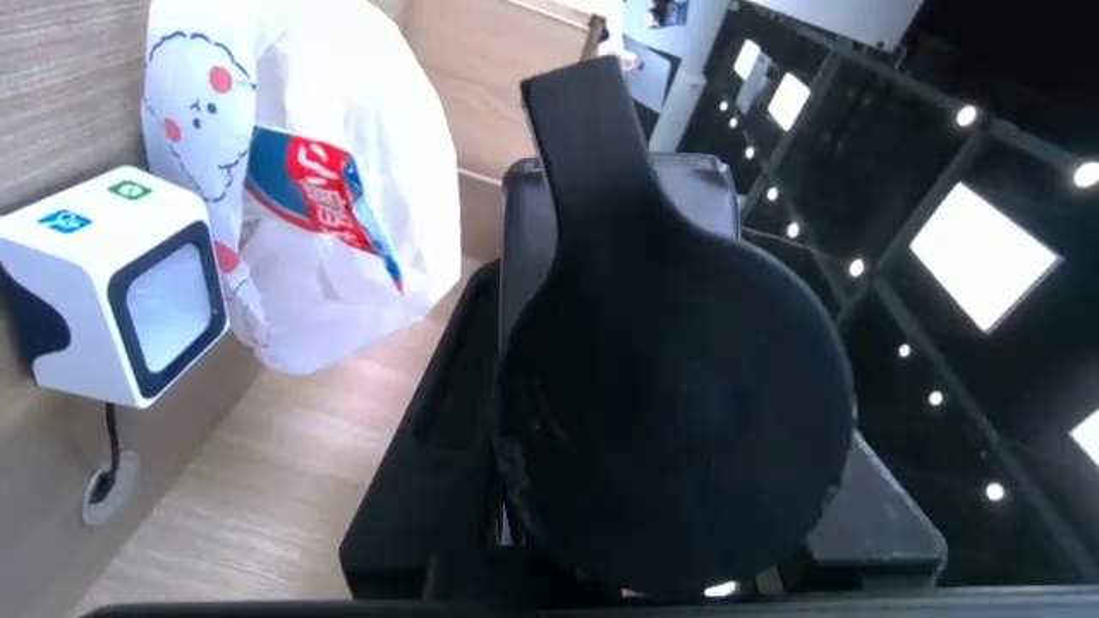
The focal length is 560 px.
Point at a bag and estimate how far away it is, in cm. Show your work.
Position in the image: (296, 129)
Edges: (207, 201), (430, 86)
Span in pixels = sqrt((430 - 207)**2 + (201 - 86)**2) = 251 px
Actual span ~ 17.4 cm
Depth = focal length * actual span / span in pixels = 560 * 17.4 / 251 = 38.8 cm
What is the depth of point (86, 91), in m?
0.30
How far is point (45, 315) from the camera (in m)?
0.29
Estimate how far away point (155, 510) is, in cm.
49.3
